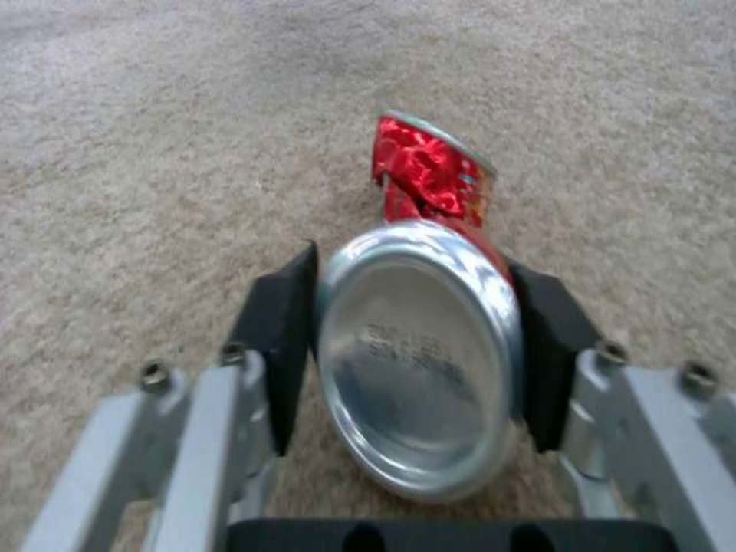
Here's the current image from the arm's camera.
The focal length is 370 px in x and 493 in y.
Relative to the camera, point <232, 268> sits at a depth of 16.7 centimeters.
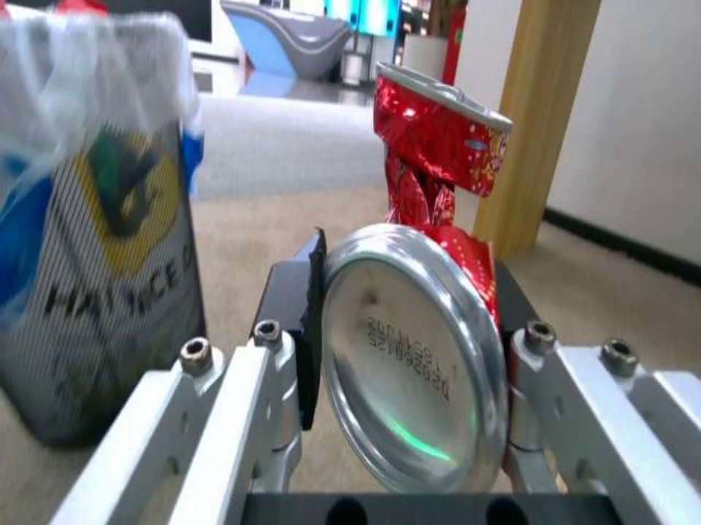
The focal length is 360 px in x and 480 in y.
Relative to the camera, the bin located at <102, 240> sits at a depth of 31.2 centimeters.
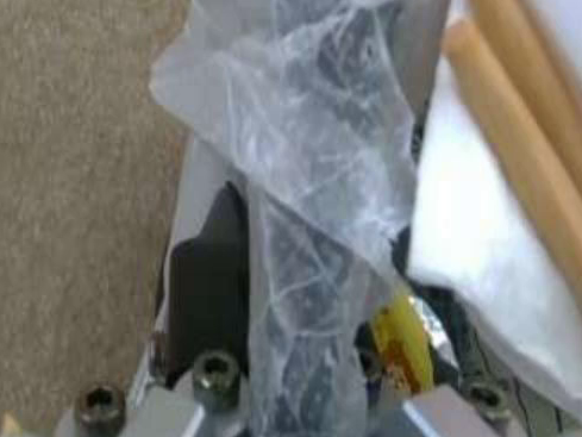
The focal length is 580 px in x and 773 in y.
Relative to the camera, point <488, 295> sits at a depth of 10.4 centimeters.
